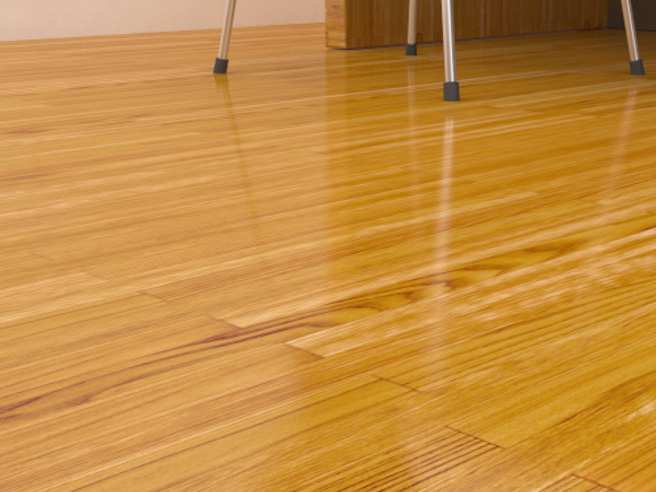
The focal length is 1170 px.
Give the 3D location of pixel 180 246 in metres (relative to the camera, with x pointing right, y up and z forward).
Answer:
(-0.08, 0.00, 0.64)

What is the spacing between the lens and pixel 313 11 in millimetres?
2553

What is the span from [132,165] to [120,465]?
53 centimetres

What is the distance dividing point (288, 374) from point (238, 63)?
125cm

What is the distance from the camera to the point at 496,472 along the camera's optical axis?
0.36 m

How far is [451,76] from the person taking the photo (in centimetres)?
123

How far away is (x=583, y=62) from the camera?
1637 mm

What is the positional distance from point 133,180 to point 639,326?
434 millimetres

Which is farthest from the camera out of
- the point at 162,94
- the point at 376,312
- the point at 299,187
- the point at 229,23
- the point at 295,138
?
the point at 229,23

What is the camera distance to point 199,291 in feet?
1.84

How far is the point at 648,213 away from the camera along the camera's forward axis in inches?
27.7

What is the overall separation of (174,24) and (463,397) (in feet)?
6.53

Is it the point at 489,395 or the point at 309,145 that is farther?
the point at 309,145

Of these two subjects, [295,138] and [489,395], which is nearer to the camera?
[489,395]

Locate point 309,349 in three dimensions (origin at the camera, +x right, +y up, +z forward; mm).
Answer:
(-7, -42, 478)

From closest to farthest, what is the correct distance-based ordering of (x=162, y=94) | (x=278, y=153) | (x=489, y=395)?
(x=489, y=395)
(x=278, y=153)
(x=162, y=94)

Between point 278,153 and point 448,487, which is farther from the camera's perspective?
point 278,153

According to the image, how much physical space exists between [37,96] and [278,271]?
31.1 inches

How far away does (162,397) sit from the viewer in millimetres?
430

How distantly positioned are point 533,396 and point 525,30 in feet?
5.93

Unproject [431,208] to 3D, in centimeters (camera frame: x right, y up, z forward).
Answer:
(7, 2, 73)

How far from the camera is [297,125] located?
107 centimetres

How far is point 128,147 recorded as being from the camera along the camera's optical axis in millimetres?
963
